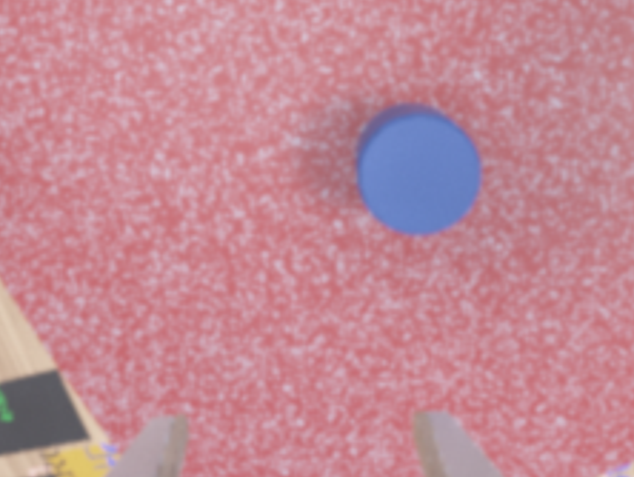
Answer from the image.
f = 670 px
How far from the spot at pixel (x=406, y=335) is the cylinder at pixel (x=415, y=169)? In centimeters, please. About 9.6 centimeters
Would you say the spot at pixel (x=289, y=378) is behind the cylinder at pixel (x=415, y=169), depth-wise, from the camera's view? Yes
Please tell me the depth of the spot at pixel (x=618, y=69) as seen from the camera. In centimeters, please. About 27.2 centimeters
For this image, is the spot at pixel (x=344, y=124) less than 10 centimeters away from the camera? No
